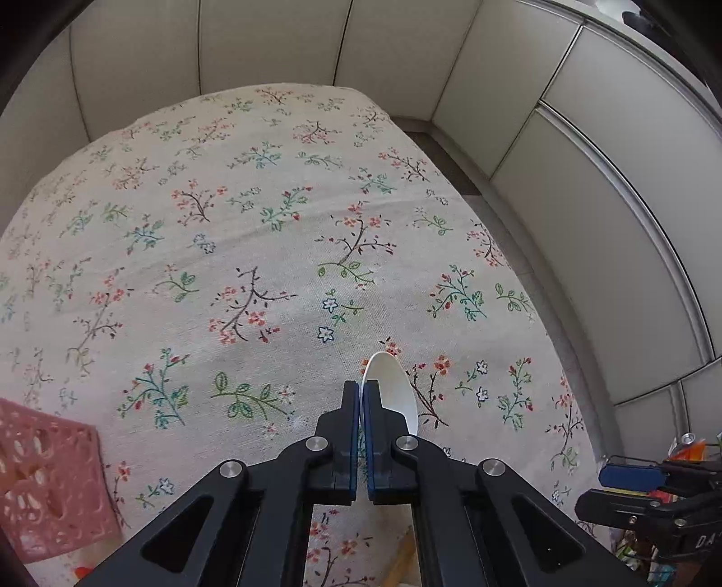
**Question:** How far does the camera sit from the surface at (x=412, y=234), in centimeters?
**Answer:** 21.0

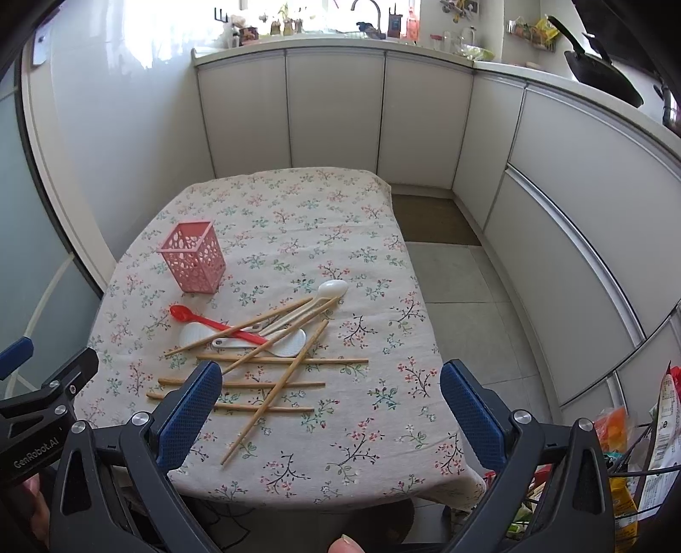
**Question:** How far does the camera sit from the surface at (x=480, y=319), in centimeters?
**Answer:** 76.4

